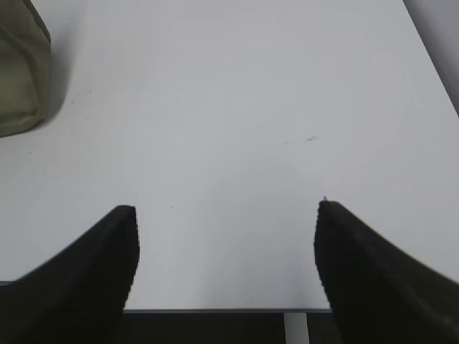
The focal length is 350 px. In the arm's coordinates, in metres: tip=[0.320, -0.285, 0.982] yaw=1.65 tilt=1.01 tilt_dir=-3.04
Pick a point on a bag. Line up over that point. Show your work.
Bag: pixel (24, 35)
Going straight down, the gripper lands at: (234, 327)
Offset right in the image ~ -0.198 m
Offset up in the image ~ 0.249 m
Image right, in the arm's axes = (cos(yaw), sin(yaw)) = (cos(1.65), sin(1.65)) = (-0.079, 0.997)
Image up, in the arm's axes = (-sin(yaw), cos(yaw)) = (-0.997, -0.079)
Move = offset right * image right + offset up * image up = -0.198 * (-0.079, 0.997) + 0.249 * (-0.997, -0.079) = (-0.233, -0.217) m
Goal = tip + move = (0.320, -0.285) + (-0.233, -0.217) = (0.087, -0.502) m
Distance to move = sqrt((-0.233)**2 + (-0.217)**2) = 0.318 m
Lined up already (within 0.02 m)? 0.318 >= 0.02, so no
